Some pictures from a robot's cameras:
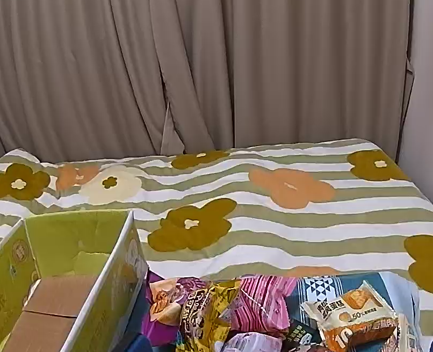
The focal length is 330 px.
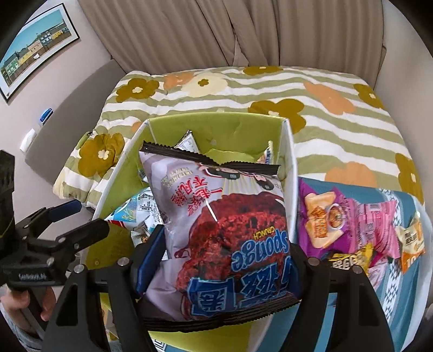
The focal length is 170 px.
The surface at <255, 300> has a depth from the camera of 3 in.
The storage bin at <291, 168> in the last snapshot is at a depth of 7 in.
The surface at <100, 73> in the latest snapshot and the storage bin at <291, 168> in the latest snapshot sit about 58 in from each other.
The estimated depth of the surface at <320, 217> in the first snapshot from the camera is 38 in.
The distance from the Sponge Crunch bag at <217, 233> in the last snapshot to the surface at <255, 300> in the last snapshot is 2 in.
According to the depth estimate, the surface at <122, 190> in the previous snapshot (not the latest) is 50 in from the camera.
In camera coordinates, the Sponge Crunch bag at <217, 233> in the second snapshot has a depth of 3 in.
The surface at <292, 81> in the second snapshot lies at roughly 27 in from the camera.
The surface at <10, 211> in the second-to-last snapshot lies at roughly 44 in from the camera.
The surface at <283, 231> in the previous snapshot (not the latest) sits 36 in from the camera.
